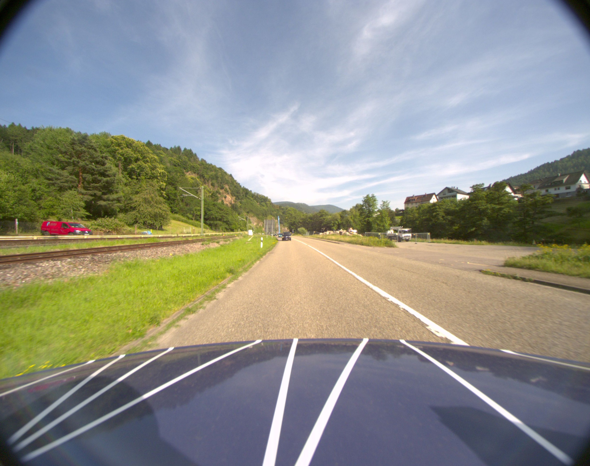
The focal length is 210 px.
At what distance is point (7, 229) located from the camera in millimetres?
22400

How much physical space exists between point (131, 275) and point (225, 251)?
31.3 feet

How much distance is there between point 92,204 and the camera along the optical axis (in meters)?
46.9

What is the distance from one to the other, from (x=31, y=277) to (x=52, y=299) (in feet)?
4.63

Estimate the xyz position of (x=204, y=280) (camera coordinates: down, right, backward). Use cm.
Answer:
(149, -302, -679)

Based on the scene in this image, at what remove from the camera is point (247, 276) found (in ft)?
27.6

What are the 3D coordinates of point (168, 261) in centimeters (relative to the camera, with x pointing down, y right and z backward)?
(123, -613, -994)

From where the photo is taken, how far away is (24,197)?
24.9 m

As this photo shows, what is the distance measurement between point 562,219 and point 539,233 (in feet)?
64.1

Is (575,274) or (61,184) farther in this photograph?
(61,184)

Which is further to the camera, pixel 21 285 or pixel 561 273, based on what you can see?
pixel 561 273

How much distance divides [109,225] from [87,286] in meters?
33.3

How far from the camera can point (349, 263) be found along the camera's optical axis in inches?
426

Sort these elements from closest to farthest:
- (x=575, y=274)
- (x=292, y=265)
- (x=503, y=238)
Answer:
(x=575, y=274)
(x=292, y=265)
(x=503, y=238)

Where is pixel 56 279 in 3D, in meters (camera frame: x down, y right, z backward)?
(1.18, -6.39, -5.53)

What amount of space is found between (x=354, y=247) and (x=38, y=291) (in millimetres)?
20796

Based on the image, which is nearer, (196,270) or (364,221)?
(196,270)

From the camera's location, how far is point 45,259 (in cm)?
780

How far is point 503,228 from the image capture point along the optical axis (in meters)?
69.8

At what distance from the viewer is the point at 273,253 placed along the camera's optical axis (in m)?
18.0

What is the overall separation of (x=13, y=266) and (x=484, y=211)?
9662cm

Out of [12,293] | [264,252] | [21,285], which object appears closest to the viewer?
[12,293]

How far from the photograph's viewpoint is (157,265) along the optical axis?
877cm
